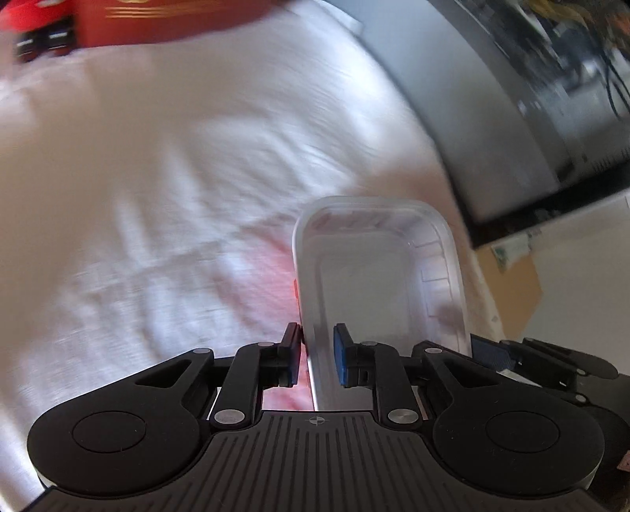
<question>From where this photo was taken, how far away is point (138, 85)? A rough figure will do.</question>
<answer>6 inches</answer>
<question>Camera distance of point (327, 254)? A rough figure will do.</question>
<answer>7 inches</answer>
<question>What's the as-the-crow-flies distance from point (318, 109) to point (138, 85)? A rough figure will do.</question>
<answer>6 inches</answer>
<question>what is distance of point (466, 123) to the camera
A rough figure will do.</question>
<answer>8 inches</answer>
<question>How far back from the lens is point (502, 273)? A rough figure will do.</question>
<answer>12 inches</answer>
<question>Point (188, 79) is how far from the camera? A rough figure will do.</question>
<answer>7 inches</answer>
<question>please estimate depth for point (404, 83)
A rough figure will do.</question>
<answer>9 inches</answer>
